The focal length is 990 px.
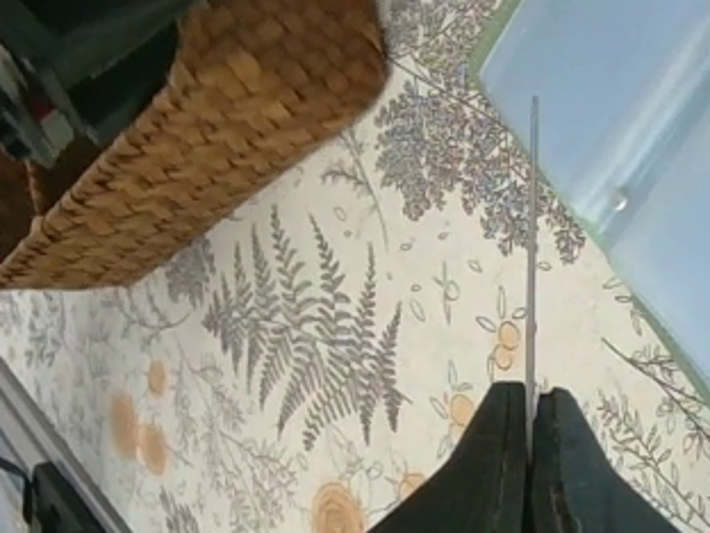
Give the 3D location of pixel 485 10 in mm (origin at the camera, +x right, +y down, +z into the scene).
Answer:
(44, -84, 324)

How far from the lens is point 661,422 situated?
26.8 cm

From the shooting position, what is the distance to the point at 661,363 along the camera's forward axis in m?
0.268

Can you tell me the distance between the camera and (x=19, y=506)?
0.722 metres

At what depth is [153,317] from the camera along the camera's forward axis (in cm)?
54.4

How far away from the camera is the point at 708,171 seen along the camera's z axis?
0.796ft

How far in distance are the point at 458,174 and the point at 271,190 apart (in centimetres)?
12.3

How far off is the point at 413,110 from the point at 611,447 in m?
0.142

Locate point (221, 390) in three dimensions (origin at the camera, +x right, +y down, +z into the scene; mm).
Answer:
(-60, 59, 484)

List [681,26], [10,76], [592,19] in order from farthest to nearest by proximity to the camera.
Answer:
[10,76] > [592,19] > [681,26]

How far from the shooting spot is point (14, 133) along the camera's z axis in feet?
1.026

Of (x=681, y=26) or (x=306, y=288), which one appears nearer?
(x=681, y=26)

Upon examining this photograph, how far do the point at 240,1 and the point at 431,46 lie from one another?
6.5cm

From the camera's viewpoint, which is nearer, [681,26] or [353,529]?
[681,26]

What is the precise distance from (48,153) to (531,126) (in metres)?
0.147

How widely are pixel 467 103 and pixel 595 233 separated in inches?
2.96

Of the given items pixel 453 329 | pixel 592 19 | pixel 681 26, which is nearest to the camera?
pixel 681 26

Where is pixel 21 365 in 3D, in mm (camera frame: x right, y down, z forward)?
(-222, 68, 725)

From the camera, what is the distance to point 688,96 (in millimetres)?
246

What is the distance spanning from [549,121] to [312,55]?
10.3 cm

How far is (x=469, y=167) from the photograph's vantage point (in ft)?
1.088

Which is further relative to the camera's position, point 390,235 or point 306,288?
point 306,288

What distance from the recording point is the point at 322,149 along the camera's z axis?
15.91 inches
